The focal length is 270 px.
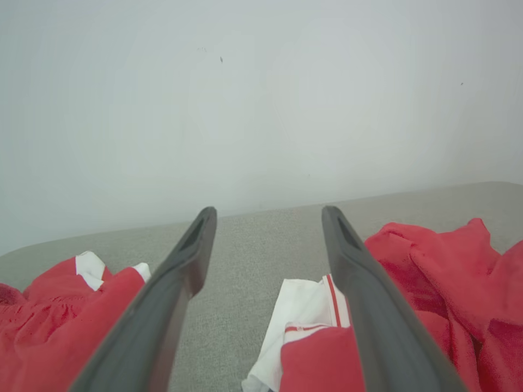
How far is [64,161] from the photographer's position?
507 millimetres

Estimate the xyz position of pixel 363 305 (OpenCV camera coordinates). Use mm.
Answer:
(29, 31, 72)

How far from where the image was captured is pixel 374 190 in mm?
687

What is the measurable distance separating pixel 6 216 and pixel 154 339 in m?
0.68

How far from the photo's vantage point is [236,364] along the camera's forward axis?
0.22 m

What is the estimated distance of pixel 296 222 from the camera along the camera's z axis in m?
0.42

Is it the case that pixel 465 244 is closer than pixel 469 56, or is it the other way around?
pixel 465 244

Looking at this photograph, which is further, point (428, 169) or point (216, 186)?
point (428, 169)

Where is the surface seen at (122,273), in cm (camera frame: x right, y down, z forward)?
(-12.3, 6.8, 22.9)

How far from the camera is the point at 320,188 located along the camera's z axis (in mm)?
651

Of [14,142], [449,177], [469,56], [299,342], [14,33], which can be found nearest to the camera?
[299,342]

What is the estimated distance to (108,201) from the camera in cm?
55.4

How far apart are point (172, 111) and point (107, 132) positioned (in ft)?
0.43

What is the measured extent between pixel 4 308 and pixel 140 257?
0.472ft

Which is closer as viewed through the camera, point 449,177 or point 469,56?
point 469,56

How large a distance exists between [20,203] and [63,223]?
0.08m

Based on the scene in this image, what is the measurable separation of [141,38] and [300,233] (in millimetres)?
429

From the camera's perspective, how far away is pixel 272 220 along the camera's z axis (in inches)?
17.13

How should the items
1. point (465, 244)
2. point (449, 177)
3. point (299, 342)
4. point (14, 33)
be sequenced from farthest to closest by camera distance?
1. point (449, 177)
2. point (14, 33)
3. point (465, 244)
4. point (299, 342)

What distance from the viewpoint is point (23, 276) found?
0.34 metres

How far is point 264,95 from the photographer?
0.54 m

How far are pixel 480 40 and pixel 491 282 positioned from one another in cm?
61.9

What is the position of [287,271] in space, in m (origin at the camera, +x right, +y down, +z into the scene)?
(0.032, 0.093, 0.315)
